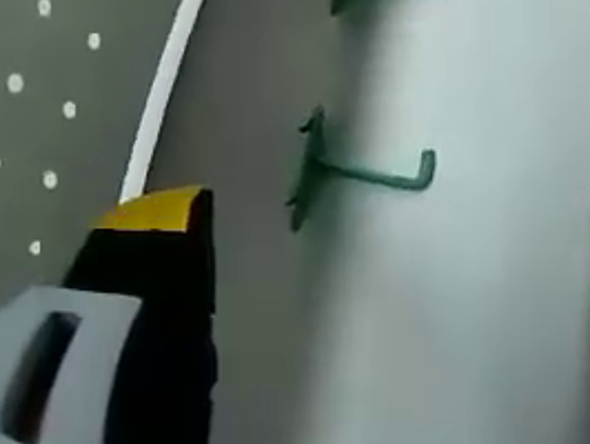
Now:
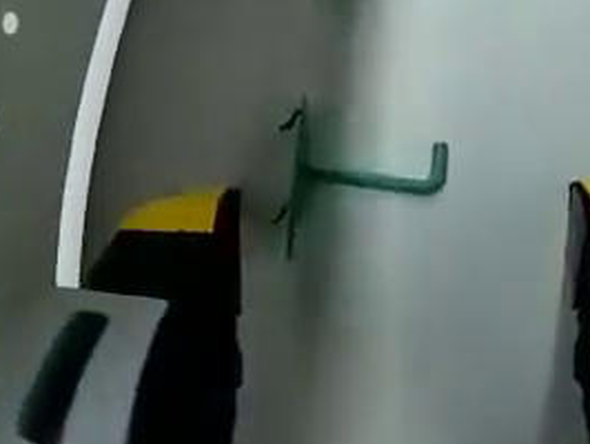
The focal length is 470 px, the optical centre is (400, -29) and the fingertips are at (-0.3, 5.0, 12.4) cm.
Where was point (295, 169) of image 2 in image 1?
[305, 164]
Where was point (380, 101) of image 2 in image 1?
[383, 113]
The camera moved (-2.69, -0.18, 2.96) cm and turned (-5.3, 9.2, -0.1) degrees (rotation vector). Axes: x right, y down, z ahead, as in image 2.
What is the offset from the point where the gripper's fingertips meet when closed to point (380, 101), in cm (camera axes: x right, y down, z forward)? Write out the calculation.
Match in image 1: (383, 113)
Lens distortion: small
Corrected for the turn = (383, 113) rotated by (5.3, -9.2, 0.1) degrees = (307, 69)
Parallax in x = 307 - 380 = -73 px
Pixels from centre = 307 - 400 = -93 px
Depth = (focal length * move right - pixels from centre * move ahead) / parallax = (470 * (-2.69) - (-93) * 2.96) / (-73) = (-1264.3 - (-275.28)) / (-73) = -989.02 / (-73) = 13.5 cm
Right of the camera = (x - centre x) * depth / focal length = (380 - 400) * 13.5 / 470 = -0.6 cm
Down from the camera = (y - centre y) * depth / focal length = (101 - (-29)) * 13.5 / 470 = 3.7 cm
Offset = (right, down, depth) - fingertips = (-0.6, 3.7, 13.5) - (-0.3, 5.0, 12.4) = (-0.3, -1.3, 1.1) cm
Would closing now pinch that exact spot? maybe
